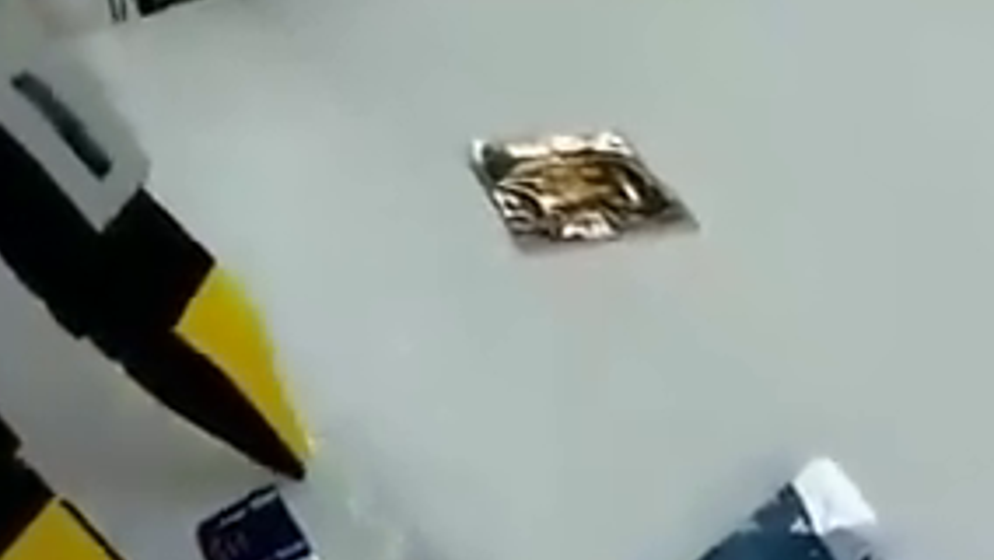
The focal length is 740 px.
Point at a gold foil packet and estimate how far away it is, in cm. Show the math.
Location: (561, 190)
Edges: (487, 195), (658, 180)
Span in the image = √((658 − 487)² + (195 − 180)²) = 172 px
Physical span ≈ 6.5 cm
Depth = focal length × physical span / span in the image = 740 × 6.5 / 172 = 28.0 cm
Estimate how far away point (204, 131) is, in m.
0.30
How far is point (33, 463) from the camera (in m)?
0.17
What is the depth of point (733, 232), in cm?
24.7
